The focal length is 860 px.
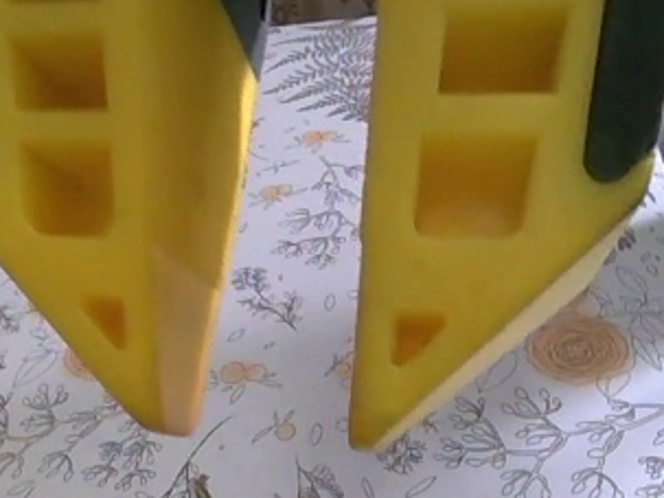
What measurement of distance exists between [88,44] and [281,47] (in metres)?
0.55

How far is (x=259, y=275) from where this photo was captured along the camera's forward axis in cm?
41.4

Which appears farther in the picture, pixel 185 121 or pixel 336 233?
pixel 336 233

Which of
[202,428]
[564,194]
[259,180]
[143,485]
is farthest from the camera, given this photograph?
[259,180]

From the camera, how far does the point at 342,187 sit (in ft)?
1.53

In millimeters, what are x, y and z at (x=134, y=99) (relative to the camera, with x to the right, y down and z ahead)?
(-20, -15, 87)

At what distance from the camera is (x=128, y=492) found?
31.2 centimetres

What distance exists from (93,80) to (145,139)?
0.01m

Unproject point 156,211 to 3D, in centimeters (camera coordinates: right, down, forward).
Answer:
(-1.8, -0.4, 8.9)

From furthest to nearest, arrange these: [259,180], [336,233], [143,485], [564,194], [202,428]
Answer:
1. [259,180]
2. [336,233]
3. [202,428]
4. [143,485]
5. [564,194]

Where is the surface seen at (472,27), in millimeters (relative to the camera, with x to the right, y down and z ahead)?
(12, -20, 83)

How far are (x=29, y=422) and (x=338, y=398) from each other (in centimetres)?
13.3

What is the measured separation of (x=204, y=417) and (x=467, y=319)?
0.889ft

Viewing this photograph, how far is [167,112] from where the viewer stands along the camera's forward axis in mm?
94

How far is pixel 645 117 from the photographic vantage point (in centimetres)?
8.1

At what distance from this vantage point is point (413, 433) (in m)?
0.32

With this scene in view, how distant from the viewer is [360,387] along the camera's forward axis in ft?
0.28

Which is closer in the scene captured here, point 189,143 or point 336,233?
point 189,143

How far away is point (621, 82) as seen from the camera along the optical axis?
81 millimetres

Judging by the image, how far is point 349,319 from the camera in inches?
14.99

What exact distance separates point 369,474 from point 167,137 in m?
0.24

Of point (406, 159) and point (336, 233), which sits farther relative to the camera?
point (336, 233)

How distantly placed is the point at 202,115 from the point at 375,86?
0.102ft
